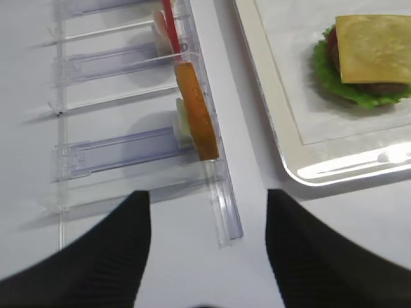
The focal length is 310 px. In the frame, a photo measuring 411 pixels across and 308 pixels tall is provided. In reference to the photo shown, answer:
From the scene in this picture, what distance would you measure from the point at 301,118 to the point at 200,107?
0.476ft

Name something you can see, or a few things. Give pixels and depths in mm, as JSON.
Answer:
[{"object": "brown-orange disc", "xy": [198, 118], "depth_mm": 260}, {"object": "orange-yellow cheese", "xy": [376, 38], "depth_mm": 332}]

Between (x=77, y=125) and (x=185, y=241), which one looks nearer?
(x=185, y=241)

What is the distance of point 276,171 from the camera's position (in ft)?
1.091

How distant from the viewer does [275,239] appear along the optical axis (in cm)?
10.6

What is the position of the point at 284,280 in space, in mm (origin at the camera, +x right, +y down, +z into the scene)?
(25, 44, 99)

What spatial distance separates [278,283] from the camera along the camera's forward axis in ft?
0.341

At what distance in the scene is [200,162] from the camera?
34.2 cm

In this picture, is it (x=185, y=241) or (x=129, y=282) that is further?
(x=185, y=241)

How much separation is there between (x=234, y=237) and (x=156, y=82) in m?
0.204

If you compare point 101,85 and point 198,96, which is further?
point 101,85

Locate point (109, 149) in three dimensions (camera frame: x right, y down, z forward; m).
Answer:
(-0.108, 0.012, 0.355)

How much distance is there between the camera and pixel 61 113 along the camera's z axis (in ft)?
1.235

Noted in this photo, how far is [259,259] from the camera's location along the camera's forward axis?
300mm

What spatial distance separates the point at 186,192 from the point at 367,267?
27.1 cm

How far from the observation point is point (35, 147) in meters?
0.362

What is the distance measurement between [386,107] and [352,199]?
0.113 metres

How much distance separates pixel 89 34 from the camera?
16.57 inches
